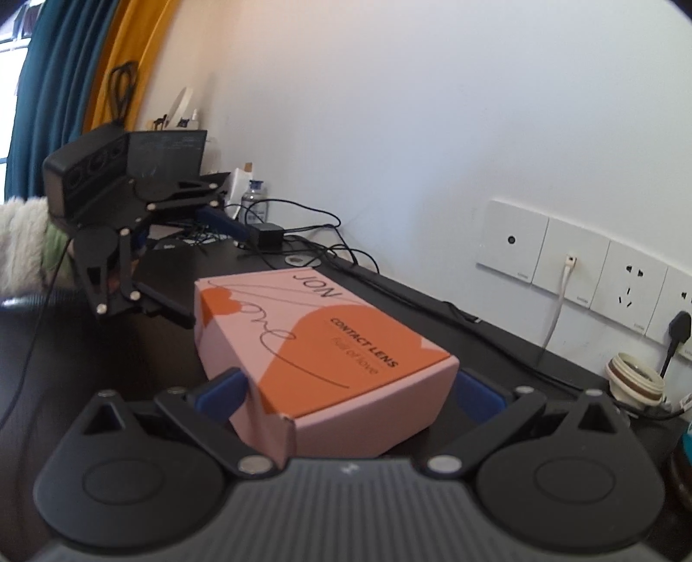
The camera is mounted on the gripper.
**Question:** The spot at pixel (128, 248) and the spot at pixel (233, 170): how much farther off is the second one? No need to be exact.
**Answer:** about 683 mm

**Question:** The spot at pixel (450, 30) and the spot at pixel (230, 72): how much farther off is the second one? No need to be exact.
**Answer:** about 530 mm

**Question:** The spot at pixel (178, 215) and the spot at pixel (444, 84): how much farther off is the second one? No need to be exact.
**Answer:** about 144 mm

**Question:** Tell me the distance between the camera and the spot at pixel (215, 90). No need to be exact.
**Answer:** about 995 mm

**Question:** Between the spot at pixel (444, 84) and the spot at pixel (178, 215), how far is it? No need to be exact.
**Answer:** about 422 mm

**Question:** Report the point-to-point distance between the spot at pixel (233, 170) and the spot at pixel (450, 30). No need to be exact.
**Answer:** about 737 mm

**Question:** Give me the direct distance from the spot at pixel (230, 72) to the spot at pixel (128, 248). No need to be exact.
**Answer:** about 1062 mm

